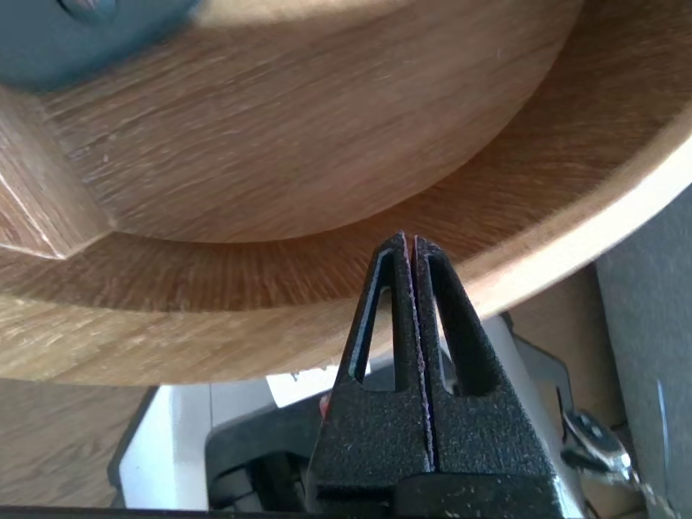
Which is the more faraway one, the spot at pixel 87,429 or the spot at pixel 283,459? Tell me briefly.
The spot at pixel 87,429 is further.

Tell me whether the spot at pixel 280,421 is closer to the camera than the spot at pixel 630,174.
No.

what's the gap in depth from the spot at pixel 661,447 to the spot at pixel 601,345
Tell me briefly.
The gap is 113 millimeters.

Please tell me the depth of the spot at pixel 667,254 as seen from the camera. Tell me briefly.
538 millimeters from the camera.

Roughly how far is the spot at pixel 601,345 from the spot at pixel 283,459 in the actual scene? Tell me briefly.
They're about 607 millimeters apart.

